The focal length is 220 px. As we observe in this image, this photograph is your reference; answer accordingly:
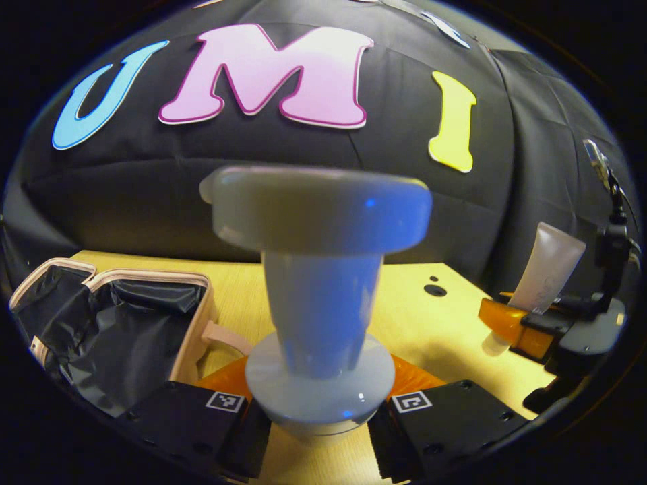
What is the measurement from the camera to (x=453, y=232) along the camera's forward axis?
516 mm

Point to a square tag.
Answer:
(224, 401)

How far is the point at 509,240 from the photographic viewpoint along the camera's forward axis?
1.702ft

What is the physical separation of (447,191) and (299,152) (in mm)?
346

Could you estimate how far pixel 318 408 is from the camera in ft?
0.207

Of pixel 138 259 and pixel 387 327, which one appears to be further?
pixel 138 259

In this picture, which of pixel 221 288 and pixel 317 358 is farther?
pixel 221 288

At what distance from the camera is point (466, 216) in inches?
19.42

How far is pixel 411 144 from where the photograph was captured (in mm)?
365

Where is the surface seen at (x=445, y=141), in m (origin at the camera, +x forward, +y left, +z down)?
(0.372, -0.263, -0.251)

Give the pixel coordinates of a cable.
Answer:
(633, 255)

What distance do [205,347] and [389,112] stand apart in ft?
1.636

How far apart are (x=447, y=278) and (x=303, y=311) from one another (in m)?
0.538

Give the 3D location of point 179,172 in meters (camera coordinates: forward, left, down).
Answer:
(0.302, 0.251, -0.141)

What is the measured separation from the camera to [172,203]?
335mm

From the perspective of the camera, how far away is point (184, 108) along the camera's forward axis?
23.5 centimetres

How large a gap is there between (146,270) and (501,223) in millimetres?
905

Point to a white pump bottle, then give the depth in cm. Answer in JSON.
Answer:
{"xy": [321, 297], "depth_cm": 5.8}

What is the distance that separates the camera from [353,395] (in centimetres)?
7.0

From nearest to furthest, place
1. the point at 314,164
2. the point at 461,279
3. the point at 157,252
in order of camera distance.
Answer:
the point at 314,164, the point at 157,252, the point at 461,279
